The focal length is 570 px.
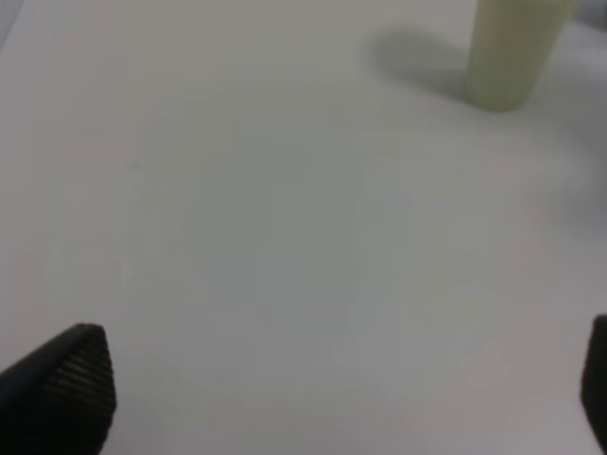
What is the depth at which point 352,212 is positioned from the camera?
15.24 inches

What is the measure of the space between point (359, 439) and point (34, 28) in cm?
43.9

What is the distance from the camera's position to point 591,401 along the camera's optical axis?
0.393ft

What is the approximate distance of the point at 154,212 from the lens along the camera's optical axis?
15.25 inches

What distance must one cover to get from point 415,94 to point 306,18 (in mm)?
132

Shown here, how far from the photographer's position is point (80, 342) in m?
0.11

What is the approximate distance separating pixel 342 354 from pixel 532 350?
108 millimetres

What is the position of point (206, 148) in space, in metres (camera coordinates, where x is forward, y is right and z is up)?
(0.422, -0.075, 0.061)

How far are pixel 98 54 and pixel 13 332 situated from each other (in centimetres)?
25.5

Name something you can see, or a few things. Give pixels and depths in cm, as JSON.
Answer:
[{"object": "yellow-green cup", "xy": [512, 52], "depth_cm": 38.0}]

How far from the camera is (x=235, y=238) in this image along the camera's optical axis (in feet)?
1.23

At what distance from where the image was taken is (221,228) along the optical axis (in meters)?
0.38

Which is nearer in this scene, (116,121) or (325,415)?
(325,415)

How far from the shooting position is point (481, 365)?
323 millimetres

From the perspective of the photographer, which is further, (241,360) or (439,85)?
(439,85)

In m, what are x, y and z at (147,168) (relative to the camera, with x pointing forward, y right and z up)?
(0.411, -0.115, 0.045)

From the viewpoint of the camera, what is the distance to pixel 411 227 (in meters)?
0.38
